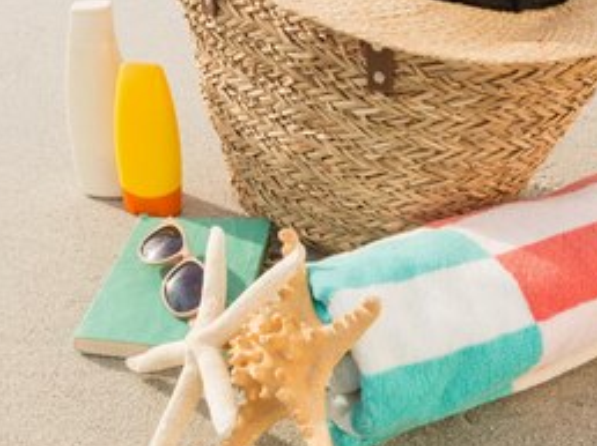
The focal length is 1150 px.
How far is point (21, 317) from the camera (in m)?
0.989
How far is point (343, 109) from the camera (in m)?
0.905
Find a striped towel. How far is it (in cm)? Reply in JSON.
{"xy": [547, 283], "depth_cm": 81.9}
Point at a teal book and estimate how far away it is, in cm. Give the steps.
Pixel: (142, 280)
Opposite edges: (75, 345), (267, 220)
Size in pixels = sqrt((267 - 75)^2 + (345 - 220)^2) = 229 px
Real size ≈ 18.8 cm
Distance = focal length * real size / size in pixels = 1150 * 18.8 / 229 = 94.4 cm
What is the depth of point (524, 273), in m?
0.819
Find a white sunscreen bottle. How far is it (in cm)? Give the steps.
Pixel: (93, 95)
Opposite edges: (89, 1), (96, 197)
Size in pixels = sqrt((96 - 89)^2 + (197 - 1)^2) = 196 px
Real size ≈ 18.6 cm
Distance = focal length * real size / size in pixels = 1150 * 18.6 / 196 = 109.1 cm
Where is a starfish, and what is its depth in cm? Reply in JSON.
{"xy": [209, 350], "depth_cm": 79.9}
